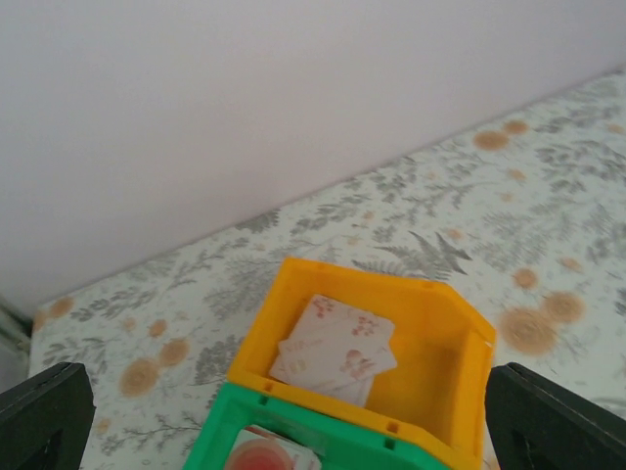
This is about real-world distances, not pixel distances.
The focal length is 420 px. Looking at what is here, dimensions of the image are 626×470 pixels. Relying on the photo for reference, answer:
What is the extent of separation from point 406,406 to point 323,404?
0.100 m

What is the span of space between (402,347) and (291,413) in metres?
0.137

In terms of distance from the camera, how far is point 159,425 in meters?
0.374

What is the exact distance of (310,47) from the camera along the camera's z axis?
41.2 centimetres

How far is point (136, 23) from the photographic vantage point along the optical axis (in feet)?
1.108

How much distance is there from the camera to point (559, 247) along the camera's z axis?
1.413 ft

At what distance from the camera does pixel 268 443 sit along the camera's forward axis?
0.313 metres

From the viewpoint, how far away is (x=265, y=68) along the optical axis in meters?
0.408

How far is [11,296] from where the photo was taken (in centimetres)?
47.0

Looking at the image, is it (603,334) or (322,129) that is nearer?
(603,334)

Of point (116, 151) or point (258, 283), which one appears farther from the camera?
point (258, 283)

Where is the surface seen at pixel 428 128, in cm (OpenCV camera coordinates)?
(14.5, -13.4, 54.6)

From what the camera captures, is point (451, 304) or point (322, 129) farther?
point (322, 129)

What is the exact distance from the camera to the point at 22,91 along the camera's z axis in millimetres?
336

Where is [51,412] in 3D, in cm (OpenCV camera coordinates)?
(-5.0, 3.4, 7.7)

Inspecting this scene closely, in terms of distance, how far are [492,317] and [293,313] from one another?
0.589ft

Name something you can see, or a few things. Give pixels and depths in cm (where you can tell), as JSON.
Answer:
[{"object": "orange tray", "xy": [453, 323], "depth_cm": 35.0}, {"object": "green tray", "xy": [206, 435], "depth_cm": 28.6}, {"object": "red-and-white card", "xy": [272, 455]}]

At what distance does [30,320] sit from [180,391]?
0.253 meters
